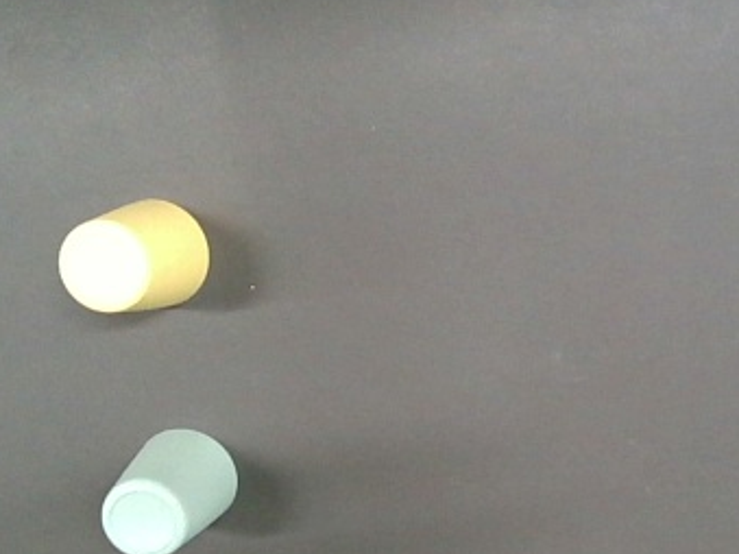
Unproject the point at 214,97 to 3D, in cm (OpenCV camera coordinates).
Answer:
(-10.3, -12.1, 60.4)

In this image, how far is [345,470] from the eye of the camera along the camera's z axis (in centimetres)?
62.5

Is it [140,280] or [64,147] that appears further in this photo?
[64,147]

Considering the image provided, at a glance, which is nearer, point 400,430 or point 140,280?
point 140,280

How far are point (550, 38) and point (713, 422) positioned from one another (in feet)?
0.968

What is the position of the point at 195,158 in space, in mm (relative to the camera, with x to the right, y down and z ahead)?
(-118, -80, 610)

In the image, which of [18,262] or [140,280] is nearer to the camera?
[140,280]

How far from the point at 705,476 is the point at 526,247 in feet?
0.714

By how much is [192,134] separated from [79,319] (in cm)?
15.8

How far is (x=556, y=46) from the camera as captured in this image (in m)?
0.570

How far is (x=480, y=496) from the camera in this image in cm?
61.5

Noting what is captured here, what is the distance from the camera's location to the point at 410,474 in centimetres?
62.0

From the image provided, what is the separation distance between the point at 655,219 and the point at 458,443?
214 millimetres

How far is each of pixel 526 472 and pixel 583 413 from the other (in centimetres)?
6.1

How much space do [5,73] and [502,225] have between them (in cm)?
35.4

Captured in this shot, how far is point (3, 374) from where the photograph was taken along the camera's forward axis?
2.126ft

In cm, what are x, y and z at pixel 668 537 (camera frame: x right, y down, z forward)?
(22.5, 19.6, 60.1)

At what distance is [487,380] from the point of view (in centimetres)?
60.4

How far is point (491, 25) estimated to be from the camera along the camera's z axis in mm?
574

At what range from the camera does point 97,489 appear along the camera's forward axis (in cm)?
65.1

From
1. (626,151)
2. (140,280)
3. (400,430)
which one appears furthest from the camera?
(400,430)

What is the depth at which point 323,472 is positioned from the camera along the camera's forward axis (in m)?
0.628

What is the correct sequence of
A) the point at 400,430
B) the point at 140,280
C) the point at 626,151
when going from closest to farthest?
1. the point at 140,280
2. the point at 626,151
3. the point at 400,430
